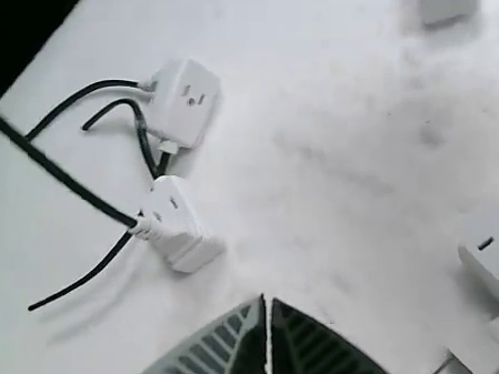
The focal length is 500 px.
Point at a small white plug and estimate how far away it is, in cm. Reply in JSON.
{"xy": [169, 223], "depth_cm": 25.4}
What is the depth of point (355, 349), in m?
0.11
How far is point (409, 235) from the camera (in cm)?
23.4
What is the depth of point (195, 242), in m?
0.26
